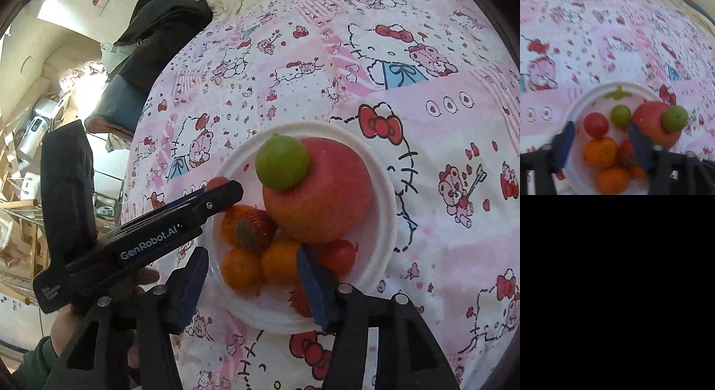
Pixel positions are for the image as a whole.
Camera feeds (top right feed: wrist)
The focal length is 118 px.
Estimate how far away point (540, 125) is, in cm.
13.6
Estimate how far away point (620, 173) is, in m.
0.118
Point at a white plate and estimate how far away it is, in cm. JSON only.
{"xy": [582, 103], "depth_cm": 15.6}
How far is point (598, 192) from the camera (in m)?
0.116
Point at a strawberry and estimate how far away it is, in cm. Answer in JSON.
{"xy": [625, 151], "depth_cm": 12.9}
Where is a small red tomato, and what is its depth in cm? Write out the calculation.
Pixel: (596, 124)
Edge pixels: (590, 112), (601, 137)
Apparent size = √((601 - 590)² + (137 - 112)²) = 27 px
True size ≈ 3.1 cm
Depth = focal length · true size / apparent size = 118 · 3.1 / 27 = 13.5 cm
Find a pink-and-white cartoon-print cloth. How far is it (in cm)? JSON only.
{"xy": [601, 39], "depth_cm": 22.6}
